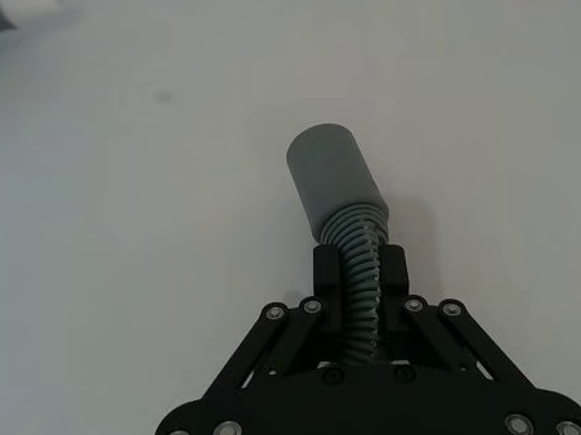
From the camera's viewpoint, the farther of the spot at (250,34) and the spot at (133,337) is the spot at (250,34).
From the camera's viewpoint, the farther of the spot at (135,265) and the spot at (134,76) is the spot at (134,76).
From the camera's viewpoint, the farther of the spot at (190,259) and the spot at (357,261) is the spot at (190,259).
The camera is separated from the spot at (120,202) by 24.3 centimetres.
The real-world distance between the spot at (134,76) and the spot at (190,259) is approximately 13.4 centimetres.
